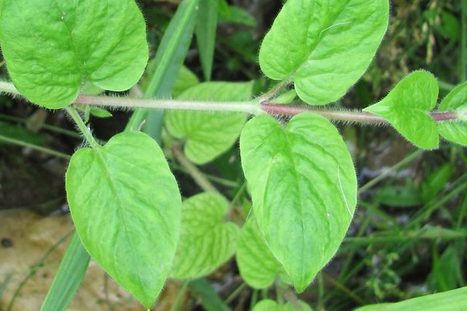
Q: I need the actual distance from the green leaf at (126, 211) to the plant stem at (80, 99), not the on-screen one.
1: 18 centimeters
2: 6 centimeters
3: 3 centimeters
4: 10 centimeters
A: 3: 3 centimeters
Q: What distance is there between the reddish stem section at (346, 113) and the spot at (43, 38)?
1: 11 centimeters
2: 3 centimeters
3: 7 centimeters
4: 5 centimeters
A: 3: 7 centimeters
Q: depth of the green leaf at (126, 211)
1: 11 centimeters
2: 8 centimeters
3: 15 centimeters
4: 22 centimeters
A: 4: 22 centimeters
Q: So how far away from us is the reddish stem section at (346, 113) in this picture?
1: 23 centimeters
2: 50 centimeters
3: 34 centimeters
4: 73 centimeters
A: 1: 23 centimeters
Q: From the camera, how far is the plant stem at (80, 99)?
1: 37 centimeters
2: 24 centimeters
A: 2: 24 centimeters
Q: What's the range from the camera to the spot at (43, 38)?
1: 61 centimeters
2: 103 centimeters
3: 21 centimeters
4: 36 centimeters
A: 3: 21 centimeters
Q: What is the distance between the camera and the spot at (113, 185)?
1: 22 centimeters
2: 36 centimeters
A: 1: 22 centimeters
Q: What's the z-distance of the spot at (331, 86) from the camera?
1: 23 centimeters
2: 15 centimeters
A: 1: 23 centimeters
